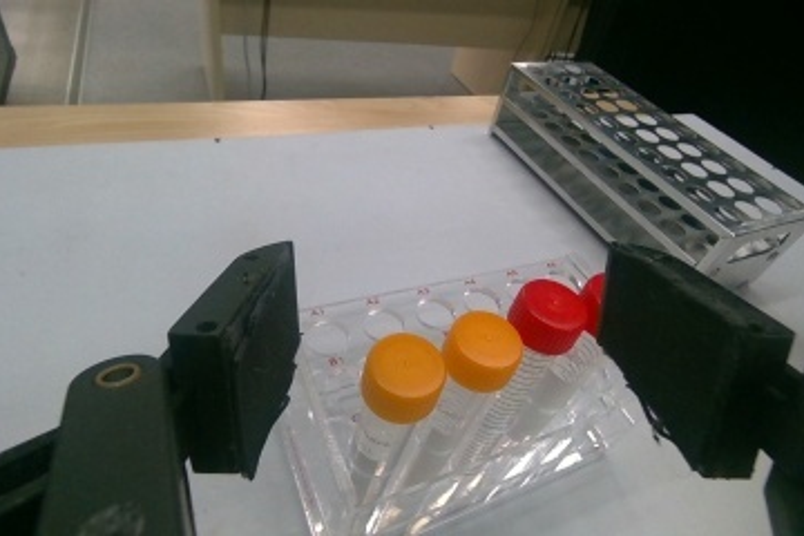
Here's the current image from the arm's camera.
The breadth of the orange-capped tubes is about 20 mm.
